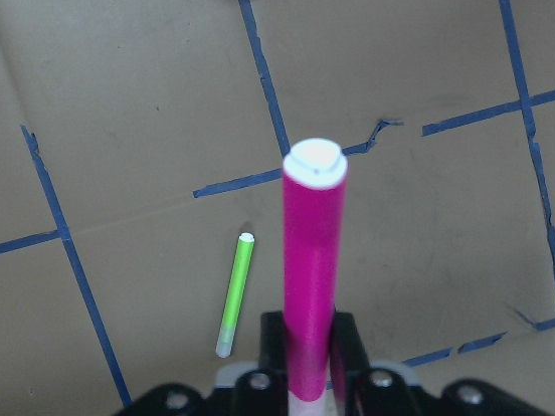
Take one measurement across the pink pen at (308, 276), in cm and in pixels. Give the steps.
Actual size ~ 1.5 cm
Edges: (284, 276), (335, 278)
Size in the image = sqrt((335 - 284)**2 + (278 - 276)**2) = 51 px
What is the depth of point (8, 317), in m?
0.485
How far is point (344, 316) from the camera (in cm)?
15.3
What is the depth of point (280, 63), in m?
0.449
